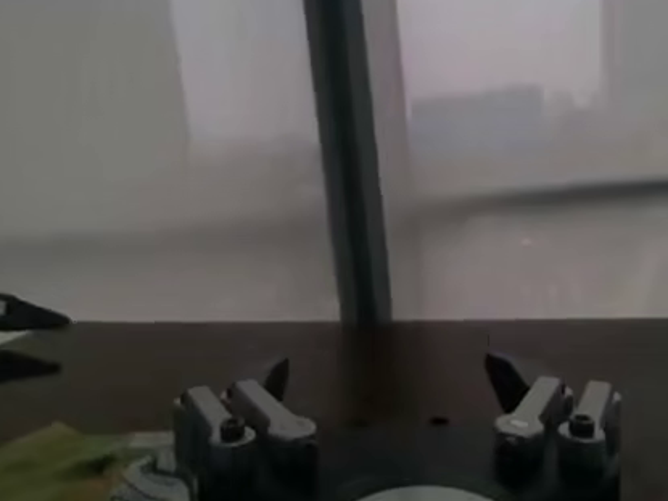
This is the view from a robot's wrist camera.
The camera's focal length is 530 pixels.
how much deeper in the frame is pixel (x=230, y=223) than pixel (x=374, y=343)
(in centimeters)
10.8 cm

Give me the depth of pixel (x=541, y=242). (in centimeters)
63.0 cm

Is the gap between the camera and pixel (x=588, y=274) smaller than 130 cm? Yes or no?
yes

